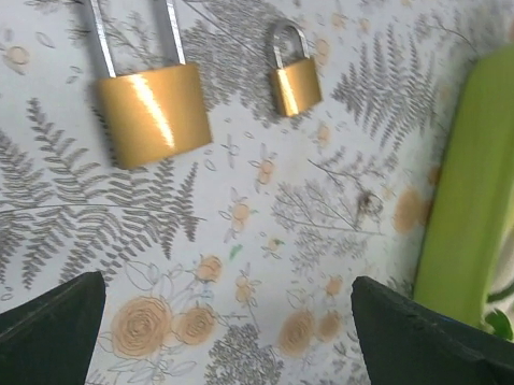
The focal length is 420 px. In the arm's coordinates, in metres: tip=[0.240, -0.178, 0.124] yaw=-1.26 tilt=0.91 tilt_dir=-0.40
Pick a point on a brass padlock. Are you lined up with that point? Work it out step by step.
Brass padlock: at (295, 81)
Spot straight below the gripper: (102, 232)
Error right in the image ≈ 0.128 m
Error up in the image ≈ 0.085 m
Image right, in the arm's axes = (cos(yaw), sin(yaw)) = (cos(-1.26), sin(-1.26)) = (0.306, -0.952)
Image up, in the arm's axes = (-sin(yaw), cos(yaw)) = (0.952, 0.306)
Move = error right × image right + error up × image up = 0.128 × (0.306, -0.952) + 0.085 × (0.952, 0.306) = (0.120, -0.096) m
New position = tip + move = (0.240, -0.178) + (0.120, -0.096) = (0.360, -0.274) m
Distance to move = √(0.120² + (-0.096)²) = 0.154 m
Lined up (within 0.02 m)? 0.154 ≥ 0.02, so no
